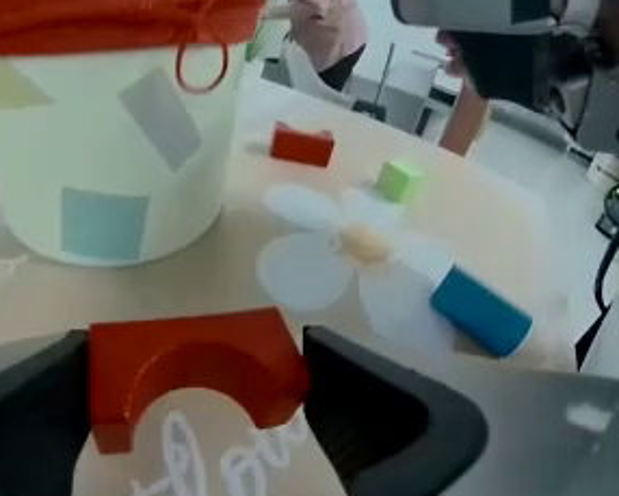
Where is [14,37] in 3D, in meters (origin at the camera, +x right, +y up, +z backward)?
(-0.109, 0.078, -0.072)

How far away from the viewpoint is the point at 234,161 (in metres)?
0.300

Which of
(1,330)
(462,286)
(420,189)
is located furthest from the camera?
(420,189)

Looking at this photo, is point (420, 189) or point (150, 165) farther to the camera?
point (420, 189)

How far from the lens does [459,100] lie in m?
2.423

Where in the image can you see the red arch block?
[193, 373]

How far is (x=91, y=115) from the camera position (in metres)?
0.107

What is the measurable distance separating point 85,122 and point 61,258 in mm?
92

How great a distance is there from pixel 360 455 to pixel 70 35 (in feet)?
0.561

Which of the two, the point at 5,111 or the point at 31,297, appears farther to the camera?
the point at 31,297

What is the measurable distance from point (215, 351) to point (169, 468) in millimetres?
60

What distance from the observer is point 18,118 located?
9.7cm

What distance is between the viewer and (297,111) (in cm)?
45.3

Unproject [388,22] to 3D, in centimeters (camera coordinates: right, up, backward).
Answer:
(82.0, 189.5, -254.8)

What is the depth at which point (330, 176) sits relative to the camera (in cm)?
32.9

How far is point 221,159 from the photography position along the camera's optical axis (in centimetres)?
18.9

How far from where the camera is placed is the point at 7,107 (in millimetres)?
93
